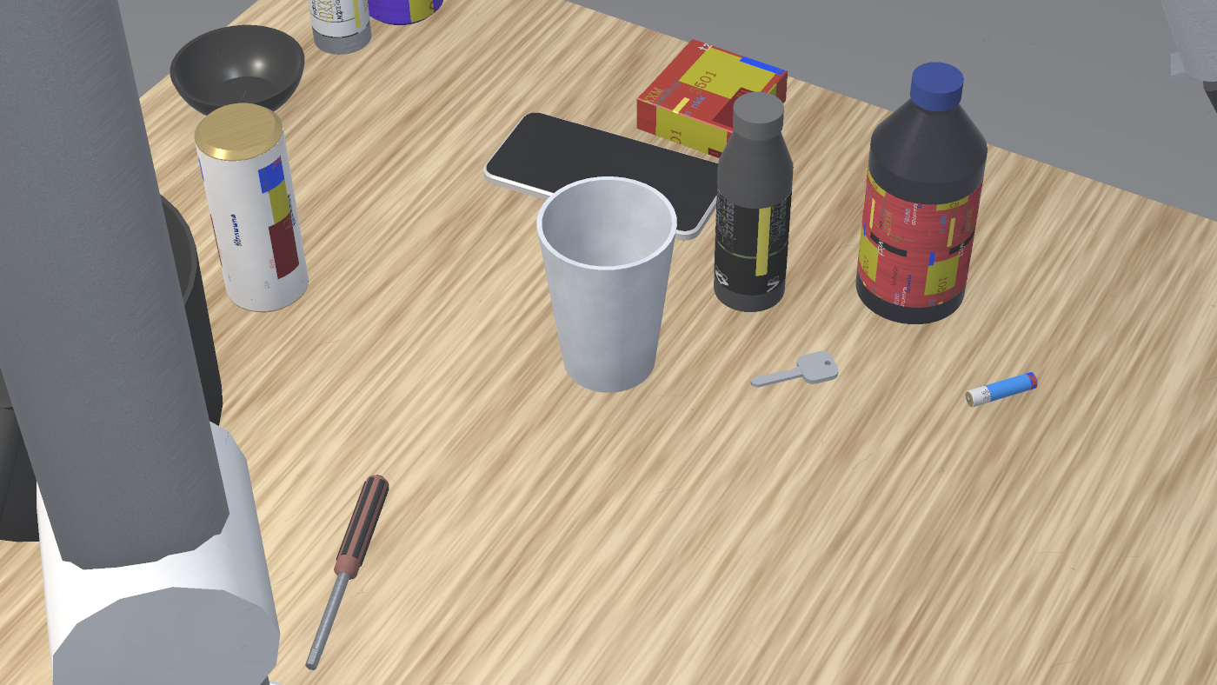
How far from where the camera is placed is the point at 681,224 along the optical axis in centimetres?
128.9

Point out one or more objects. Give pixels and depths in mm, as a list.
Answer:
- bowl (238, 68): 1415 mm
- key (805, 369): 1200 mm

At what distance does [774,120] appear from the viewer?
1.14 meters

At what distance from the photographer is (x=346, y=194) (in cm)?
132.7

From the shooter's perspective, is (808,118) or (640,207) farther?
(808,118)

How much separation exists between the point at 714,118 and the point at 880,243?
0.624 feet

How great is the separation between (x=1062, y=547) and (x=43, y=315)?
630 mm

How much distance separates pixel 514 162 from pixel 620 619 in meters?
0.39

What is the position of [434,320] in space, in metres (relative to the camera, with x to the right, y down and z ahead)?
(-0.111, -0.014, 1.240)

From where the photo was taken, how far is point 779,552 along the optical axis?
110.4 centimetres

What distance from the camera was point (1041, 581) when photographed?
108.7cm

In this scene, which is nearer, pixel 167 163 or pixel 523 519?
pixel 523 519

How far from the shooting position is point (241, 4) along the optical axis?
2.99 metres

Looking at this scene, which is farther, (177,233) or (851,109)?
(851,109)

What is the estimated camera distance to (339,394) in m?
1.20

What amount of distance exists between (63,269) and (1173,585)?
66.7cm

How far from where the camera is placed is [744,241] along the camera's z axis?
3.933 feet

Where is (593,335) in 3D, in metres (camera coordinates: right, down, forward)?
(-0.009, -0.004, 1.151)
